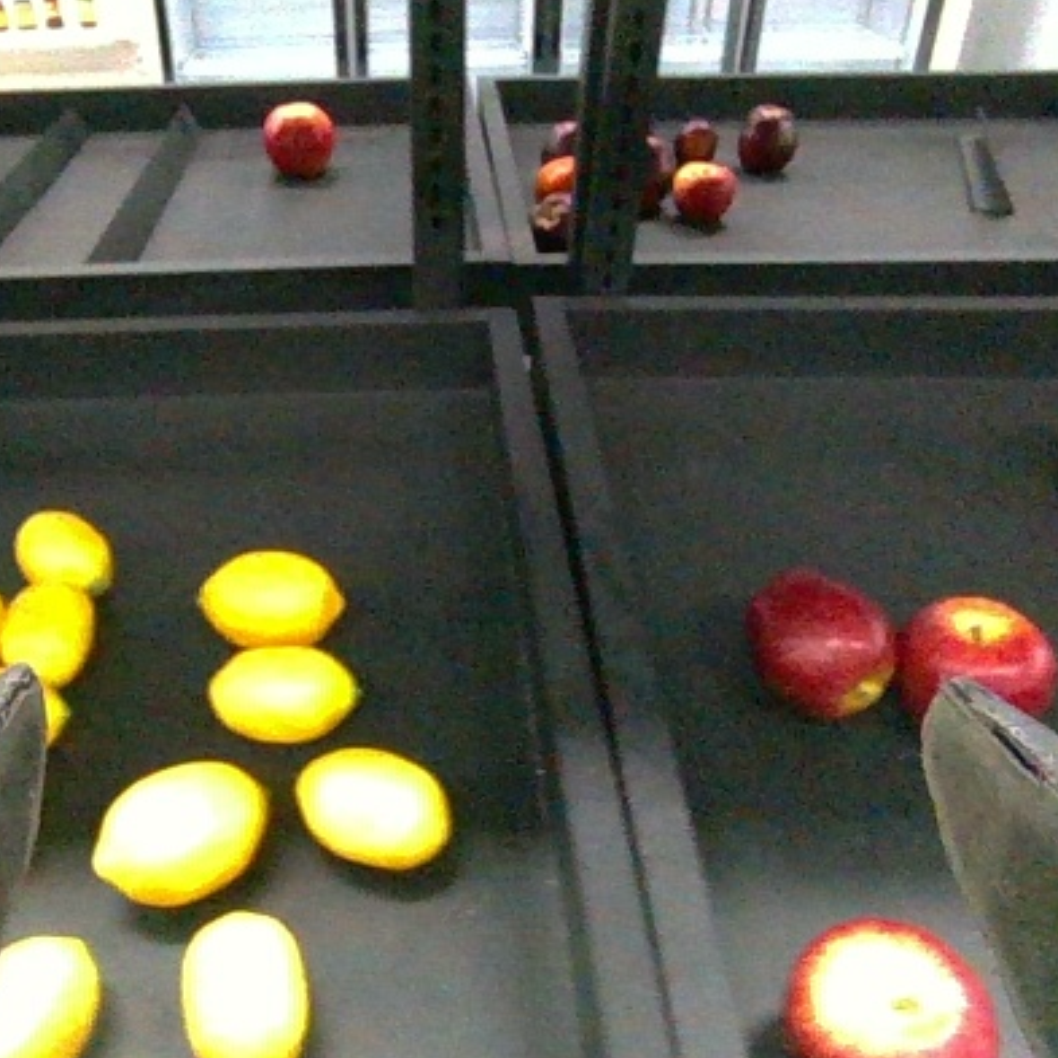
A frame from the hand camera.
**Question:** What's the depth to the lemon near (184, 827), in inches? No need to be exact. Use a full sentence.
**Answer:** In camera coordinates, the lemon near (184, 827) has a depth of 21 inches.

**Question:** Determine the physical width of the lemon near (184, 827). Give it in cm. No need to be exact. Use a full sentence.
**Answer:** The estimated width of the lemon near (184, 827) is 7 centimetres.

